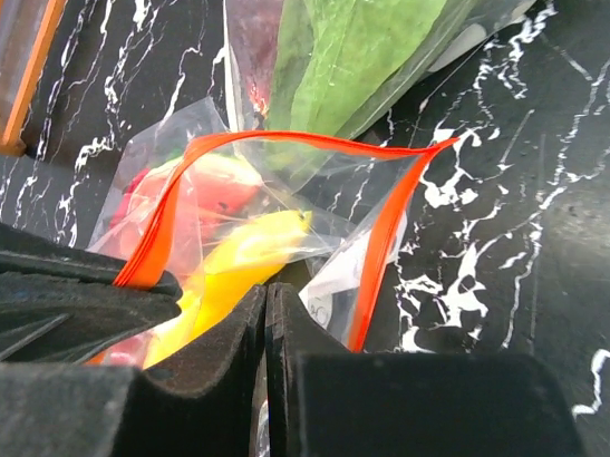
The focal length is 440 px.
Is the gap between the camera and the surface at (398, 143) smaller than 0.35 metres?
Yes.

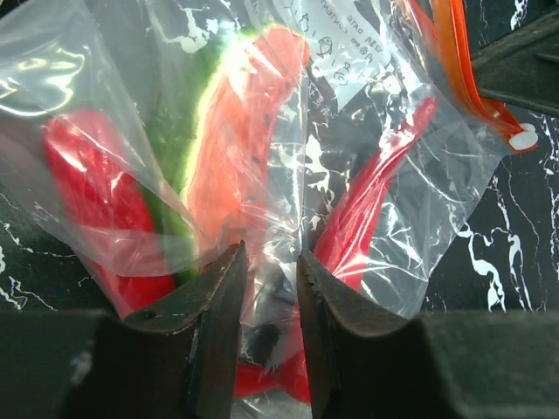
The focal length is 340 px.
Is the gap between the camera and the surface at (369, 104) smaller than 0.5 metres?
Yes.

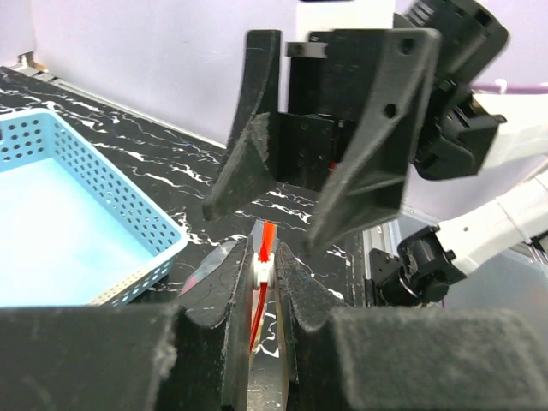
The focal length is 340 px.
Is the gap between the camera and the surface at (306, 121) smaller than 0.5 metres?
Yes.

